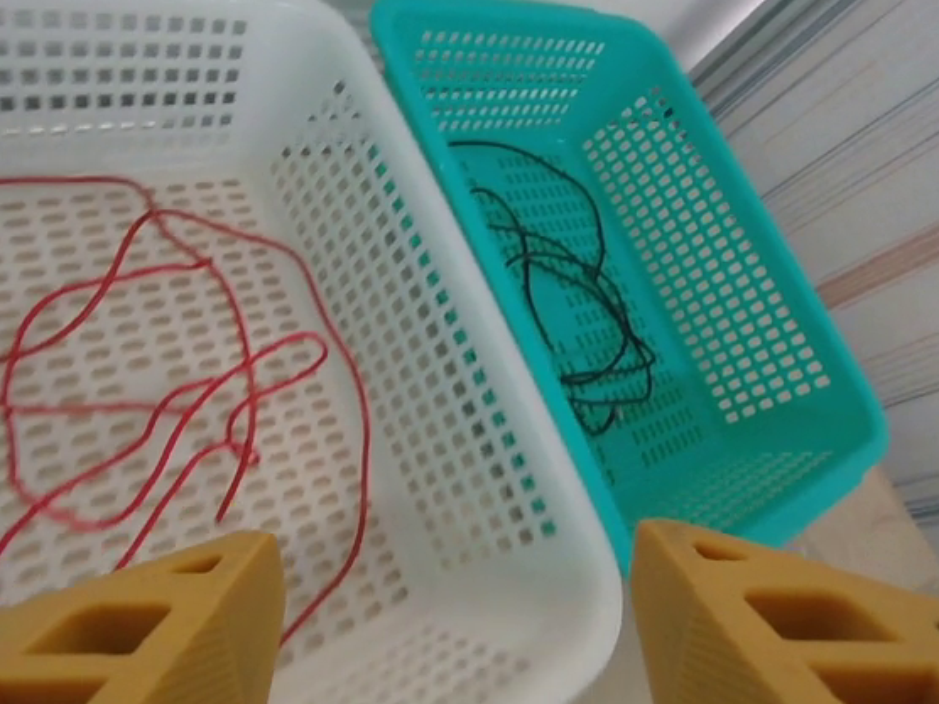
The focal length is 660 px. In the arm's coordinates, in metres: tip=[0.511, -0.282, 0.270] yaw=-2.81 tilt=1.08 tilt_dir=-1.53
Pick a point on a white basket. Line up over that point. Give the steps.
White basket: at (228, 93)
Spot straight below the gripper: (181, 658)
Error right in the image ≈ -0.040 m (measured parallel to the ground, though from here the point appears right of the landing spot)
Error up in the image ≈ 0.267 m
Image right, in the arm's axes = (cos(yaw), sin(yaw)) = (cos(-2.81), sin(-2.81)) = (-0.946, -0.326)
Image up, in the arm's axes = (-sin(yaw), cos(yaw)) = (0.326, -0.946)
Move = error right × image right + error up × image up = -0.040 × (-0.946, -0.326) + 0.267 × (0.326, -0.946) = (0.125, -0.240) m
New position = tip + move = (0.511, -0.282) + (0.125, -0.240) = (0.636, -0.522) m
Length of the move = √(0.125² + (-0.240)²) = 0.271 m
Lined up to begin with (within 0.02 m)? 0.271 ≥ 0.02, so no
